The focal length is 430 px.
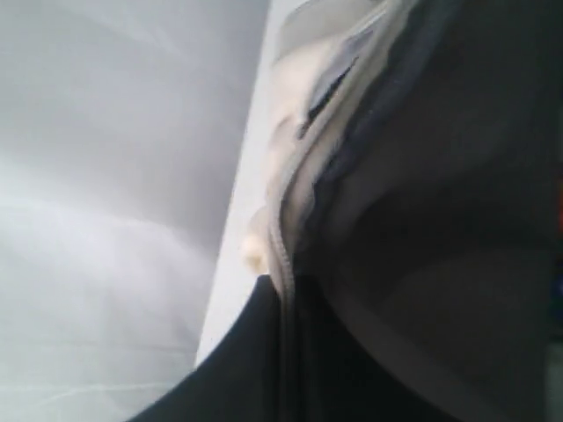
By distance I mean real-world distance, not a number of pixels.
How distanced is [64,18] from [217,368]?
0.507 m

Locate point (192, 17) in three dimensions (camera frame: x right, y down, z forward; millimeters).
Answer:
(-115, -228, 569)

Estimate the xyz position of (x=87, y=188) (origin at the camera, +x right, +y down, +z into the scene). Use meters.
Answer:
(-0.227, -0.003, 0.513)

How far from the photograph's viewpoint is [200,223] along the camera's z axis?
61.8cm

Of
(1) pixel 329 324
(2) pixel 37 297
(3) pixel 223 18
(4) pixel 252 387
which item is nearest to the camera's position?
(4) pixel 252 387

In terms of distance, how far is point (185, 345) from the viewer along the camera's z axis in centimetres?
62.0

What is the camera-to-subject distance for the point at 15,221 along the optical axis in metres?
0.469

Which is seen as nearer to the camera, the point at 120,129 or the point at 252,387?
the point at 252,387

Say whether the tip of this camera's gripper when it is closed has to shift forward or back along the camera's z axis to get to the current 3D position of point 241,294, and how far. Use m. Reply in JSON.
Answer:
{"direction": "forward", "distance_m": 0.387}

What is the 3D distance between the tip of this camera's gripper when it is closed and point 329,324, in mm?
32

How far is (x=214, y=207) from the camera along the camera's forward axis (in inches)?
24.84

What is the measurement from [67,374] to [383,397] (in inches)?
22.37

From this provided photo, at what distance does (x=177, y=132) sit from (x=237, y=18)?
185 mm

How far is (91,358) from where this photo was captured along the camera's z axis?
1.780 feet

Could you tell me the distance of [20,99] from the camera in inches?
17.92

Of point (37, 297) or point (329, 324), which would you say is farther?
point (37, 297)

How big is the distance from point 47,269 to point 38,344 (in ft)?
0.288

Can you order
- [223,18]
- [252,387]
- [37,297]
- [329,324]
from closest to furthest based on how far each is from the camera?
[252,387]
[329,324]
[37,297]
[223,18]

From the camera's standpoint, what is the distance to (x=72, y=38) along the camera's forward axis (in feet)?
1.578

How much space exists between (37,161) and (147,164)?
0.125m

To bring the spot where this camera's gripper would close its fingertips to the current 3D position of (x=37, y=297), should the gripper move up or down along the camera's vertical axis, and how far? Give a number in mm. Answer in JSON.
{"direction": "down", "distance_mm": 89}

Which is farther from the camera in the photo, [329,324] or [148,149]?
[148,149]

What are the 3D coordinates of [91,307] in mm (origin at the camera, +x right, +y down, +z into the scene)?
(-232, 143, 539)

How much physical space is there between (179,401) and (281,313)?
3.7 cm

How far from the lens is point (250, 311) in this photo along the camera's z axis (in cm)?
9.4

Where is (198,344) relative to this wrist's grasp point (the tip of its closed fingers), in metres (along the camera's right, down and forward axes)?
(-0.121, 0.192, 0.517)

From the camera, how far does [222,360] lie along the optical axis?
76 millimetres
